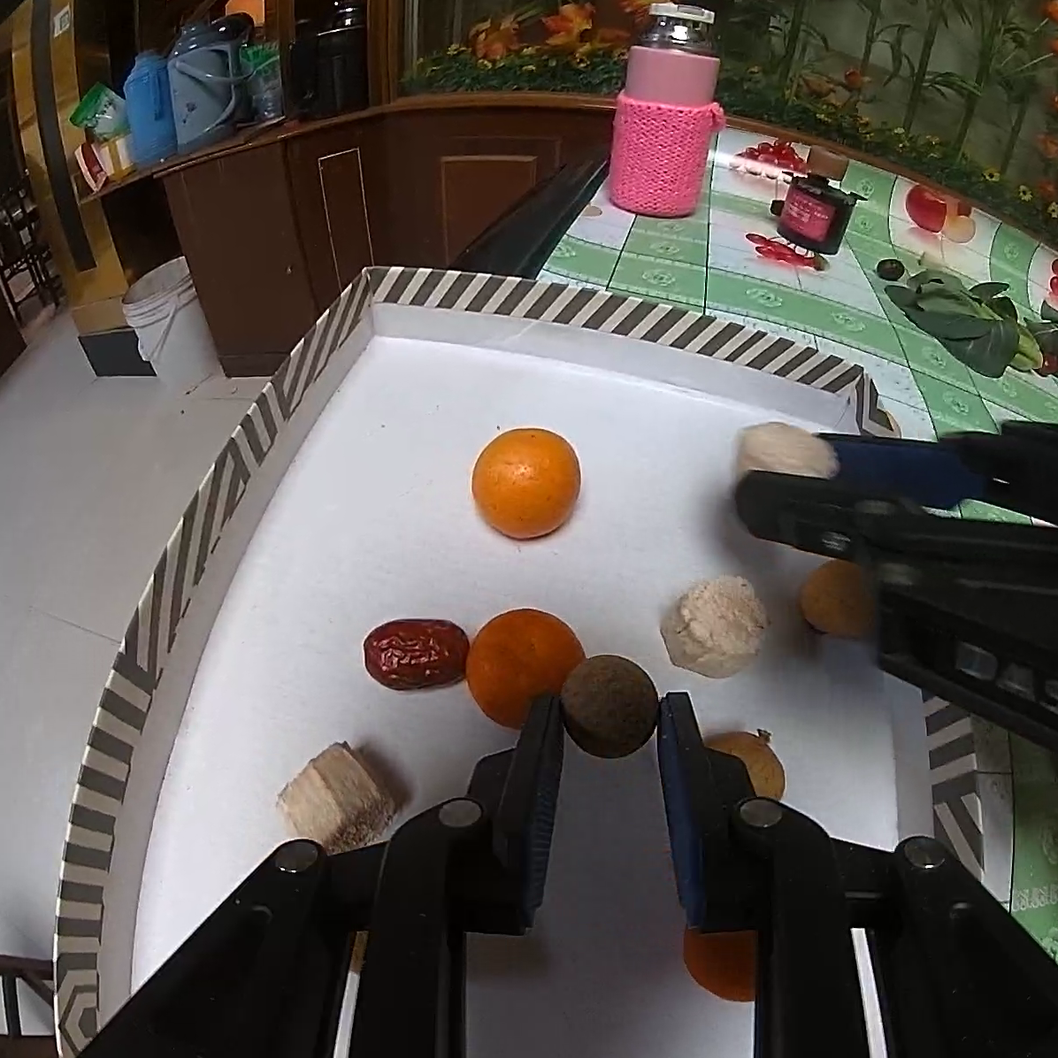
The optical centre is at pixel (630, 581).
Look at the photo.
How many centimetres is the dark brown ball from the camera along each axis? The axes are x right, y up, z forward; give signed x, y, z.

(0.1, -3.0, 11.7)

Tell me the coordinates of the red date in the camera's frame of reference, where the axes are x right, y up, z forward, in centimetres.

(-4.9, -2.2, 13.2)

